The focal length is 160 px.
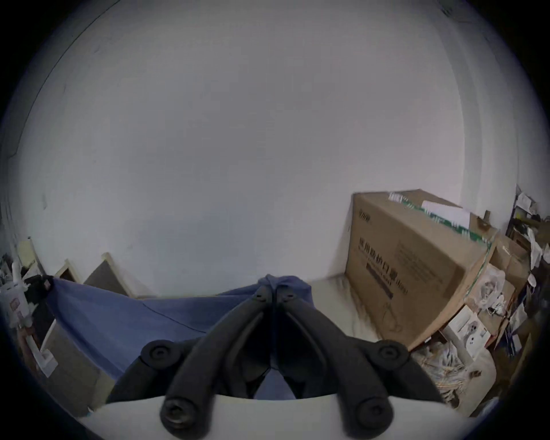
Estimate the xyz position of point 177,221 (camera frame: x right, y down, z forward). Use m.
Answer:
(-0.459, 0.006, 0.683)

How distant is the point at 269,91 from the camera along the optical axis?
0.517 m

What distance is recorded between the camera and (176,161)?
0.583m

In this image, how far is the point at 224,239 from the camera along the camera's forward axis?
746 mm

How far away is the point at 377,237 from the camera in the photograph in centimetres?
58.0

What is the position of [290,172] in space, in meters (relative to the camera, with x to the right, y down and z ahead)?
(0.064, -0.202, 0.662)

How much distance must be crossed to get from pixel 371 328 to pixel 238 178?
2.935ft

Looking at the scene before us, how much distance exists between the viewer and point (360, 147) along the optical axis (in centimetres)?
63.5

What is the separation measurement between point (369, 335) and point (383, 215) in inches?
20.53

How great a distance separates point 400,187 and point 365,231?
14.31 inches

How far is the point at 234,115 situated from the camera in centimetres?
54.5

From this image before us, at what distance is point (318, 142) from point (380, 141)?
0.333 meters

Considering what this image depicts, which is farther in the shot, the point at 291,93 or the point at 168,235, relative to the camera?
the point at 168,235

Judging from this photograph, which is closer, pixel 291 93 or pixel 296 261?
pixel 291 93

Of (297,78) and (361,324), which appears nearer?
(297,78)

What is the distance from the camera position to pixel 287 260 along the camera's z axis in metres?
0.832

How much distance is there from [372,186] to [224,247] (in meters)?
0.793

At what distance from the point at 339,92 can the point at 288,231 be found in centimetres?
68.6

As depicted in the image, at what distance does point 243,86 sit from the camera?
0.497 metres

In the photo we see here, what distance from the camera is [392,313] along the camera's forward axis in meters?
0.457

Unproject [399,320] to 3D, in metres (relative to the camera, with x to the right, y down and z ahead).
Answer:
(0.464, 0.375, 0.412)
